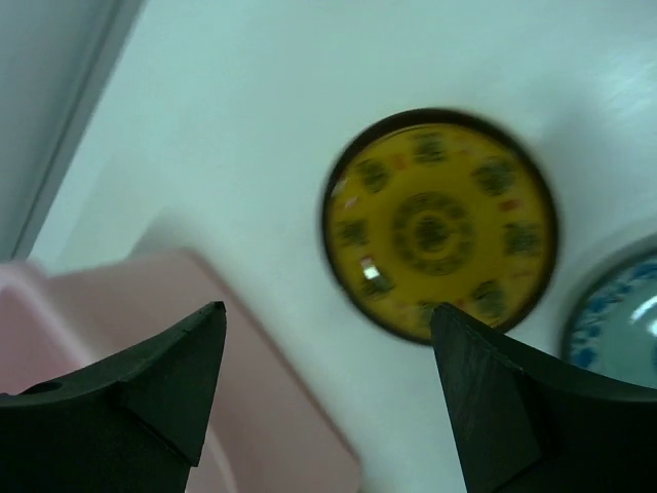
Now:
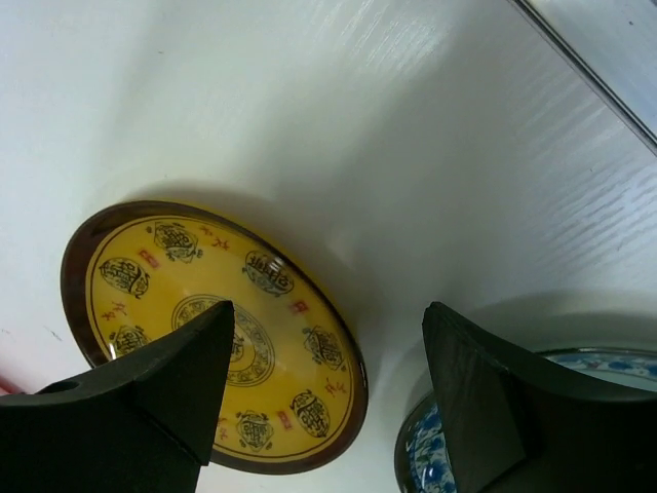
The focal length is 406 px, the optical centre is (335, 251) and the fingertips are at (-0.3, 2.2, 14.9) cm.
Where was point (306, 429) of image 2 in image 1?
[482, 313]
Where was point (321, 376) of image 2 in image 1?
[510, 265]
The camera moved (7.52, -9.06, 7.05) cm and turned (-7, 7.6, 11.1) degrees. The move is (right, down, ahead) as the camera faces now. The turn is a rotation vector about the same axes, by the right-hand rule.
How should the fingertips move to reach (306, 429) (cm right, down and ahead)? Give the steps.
In image 1: (482, 313)
Lens distortion: small
Without the rotation = (482, 313) rotated by (7, -7.6, -11.1) degrees = (427, 239)
Disparity in y = 239 - 429 = -190 px
Pixels from centre = 239 - 251 = -12 px
Depth = (focal length * move down - pixels from centre * move ahead) / disparity = (406 * (-9.06) - (-12) * 7.05) / (-190) = (-3678.36 - (-84.6)) / (-190) = -3593.76 / (-190) = 18.9 cm
Right of the camera = (x - centre x) * depth / focal length = (306 - 335) * 18.9 / 406 = -1.3 cm
Down from the camera = (y - centre y) * depth / focal length = (429 - 251) * 18.9 / 406 = 8.3 cm
From the fingertips = (right, down, depth) - fingertips = (-1.3, 8.3, 18.9) - (-0.3, 2.2, 14.9) = (-1.0, 6.1, 4.0) cm
Would the fingertips close on that exact spot? no
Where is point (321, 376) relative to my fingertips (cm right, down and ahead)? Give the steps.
In image 1: (510, 265)
Lens distortion: small
Without the rotation = (510, 265) rotated by (7, -7.6, -11.1) degrees = (445, 188)
Disparity in y = 188 - 376 = -188 px
Pixels from centre = 188 - 251 = -63 px
Depth = (focal length * move down - pixels from centre * move ahead) / disparity = (406 * (-9.06) - (-63) * 7.05) / (-188) = (-3678.36 - (-444.15)) / (-188) = -3234.21 / (-188) = 17.2 cm
Right of the camera = (x - centre x) * depth / focal length = (321 - 335) * 17.2 / 406 = -0.6 cm
Down from the camera = (y - centre y) * depth / focal length = (376 - 251) * 17.2 / 406 = 5.3 cm
From the fingertips = (right, down, depth) - fingertips = (-0.6, 5.3, 17.2) - (-0.3, 2.2, 14.9) = (-0.3, 3.1, 2.3) cm
Would the fingertips close on that exact spot? no
